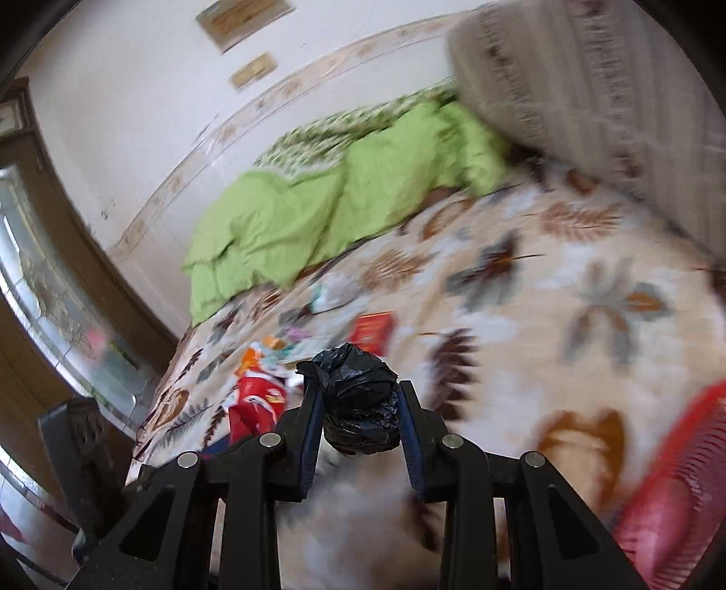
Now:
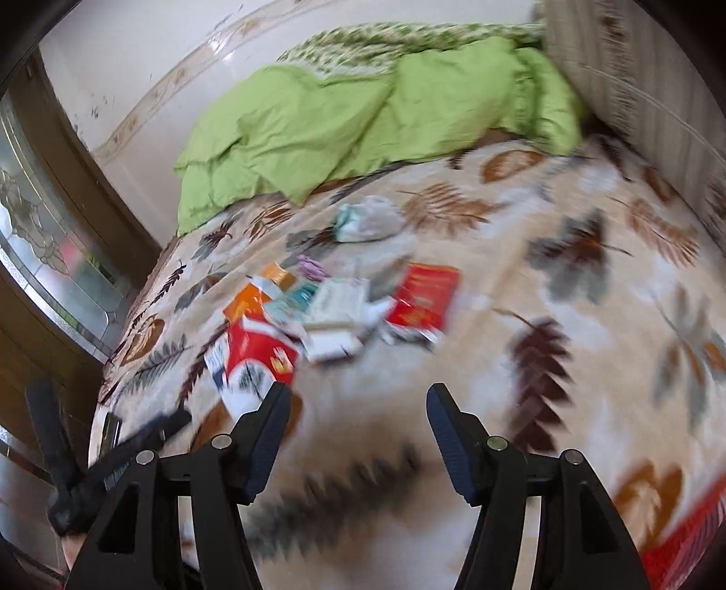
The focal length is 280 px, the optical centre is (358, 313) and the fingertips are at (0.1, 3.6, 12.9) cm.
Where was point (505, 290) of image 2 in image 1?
[427, 318]
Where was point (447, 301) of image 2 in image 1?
[384, 335]
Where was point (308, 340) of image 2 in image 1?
[290, 376]
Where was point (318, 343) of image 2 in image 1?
[295, 376]
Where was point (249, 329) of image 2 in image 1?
[250, 376]
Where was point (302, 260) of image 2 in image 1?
[290, 330]
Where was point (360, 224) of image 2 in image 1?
[327, 296]
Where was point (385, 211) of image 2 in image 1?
[341, 282]
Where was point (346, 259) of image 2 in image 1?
[320, 324]
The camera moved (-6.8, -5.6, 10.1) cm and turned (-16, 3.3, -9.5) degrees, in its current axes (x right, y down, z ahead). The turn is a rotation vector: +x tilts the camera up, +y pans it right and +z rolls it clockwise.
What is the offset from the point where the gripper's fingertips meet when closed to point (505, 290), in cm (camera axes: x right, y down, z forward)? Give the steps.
Same point in image 1: (427, 318)
Lens distortion: too large to triangulate
Estimated depth ~ 24.5 cm
Right of the camera ~ 14.3 cm
Down from the camera ~ -2.2 cm
Offset = (right, down, depth) - fingertips = (14.3, -2.2, 24.5) - (0.1, 3.6, 12.9) = (14.2, -5.8, 11.6) cm
Between the fingers? no
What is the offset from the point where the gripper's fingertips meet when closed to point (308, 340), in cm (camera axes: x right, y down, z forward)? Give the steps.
Same point in image 1: (290, 376)
Lens distortion: small
Without the rotation = (290, 376) rotated by (16, -3.3, 9.5) degrees = (271, 284)
Parallax in y = 284 - 340 = -56 px
Pixels from centre = 284 - 313 = -29 px
Depth = (focal length * move down - pixels from centre * move ahead) / parallax = (280 * (-5.6) - (-29) * 10.1) / (-56) = (-1568 - (-292.9)) / (-56) = -1275.1 / (-56) = 22.8 cm
Right of the camera = (x - centre x) * depth / focal length = (308 - 358) * 22.8 / 280 = -4.1 cm
Down from the camera = (y - centre y) * depth / focal length = (340 - 313) * 22.8 / 280 = 2.2 cm
Offset = (right, down, depth) - fingertips = (-4.1, 2.2, 22.8) - (0.1, 3.6, 12.9) = (-4.2, -1.4, 9.9) cm
Between the fingers? no
